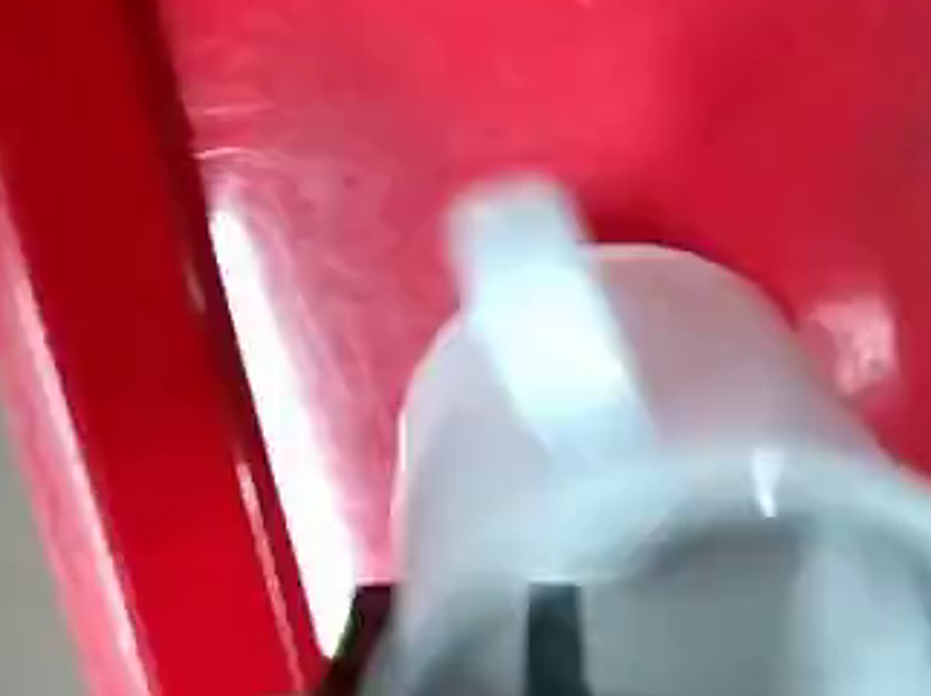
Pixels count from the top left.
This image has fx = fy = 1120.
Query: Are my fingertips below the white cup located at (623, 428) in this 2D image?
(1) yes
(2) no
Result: (1)
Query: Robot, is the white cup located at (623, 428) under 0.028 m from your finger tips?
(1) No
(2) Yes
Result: (1)
